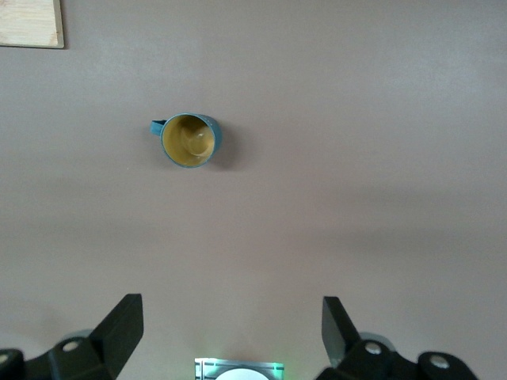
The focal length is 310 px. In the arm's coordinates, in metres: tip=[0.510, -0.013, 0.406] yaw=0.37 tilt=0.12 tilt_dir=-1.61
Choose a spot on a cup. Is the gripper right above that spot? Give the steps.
Cup: pixel (191, 136)
Spot straight below the gripper: (257, 173)
Offset right in the image ≈ -0.117 m
Offset up in the image ≈ 0.068 m
Image right, in the arm's axes = (cos(yaw), sin(yaw)) = (cos(0.37), sin(0.37)) = (0.932, 0.362)
Image up, in the arm's axes = (-sin(yaw), cos(yaw)) = (-0.362, 0.932)
Move = offset right × image right + offset up × image up = -0.117 × (0.932, 0.362) + 0.068 × (-0.362, 0.932) = (-0.134, 0.021) m
Goal = tip + move = (0.510, -0.013) + (-0.134, 0.021) = (0.376, 0.008) m
Distance to move = √((-0.134)² + 0.021²) = 0.136 m
Lined up (within 0.02 m)? 0.136 ≥ 0.02, so no
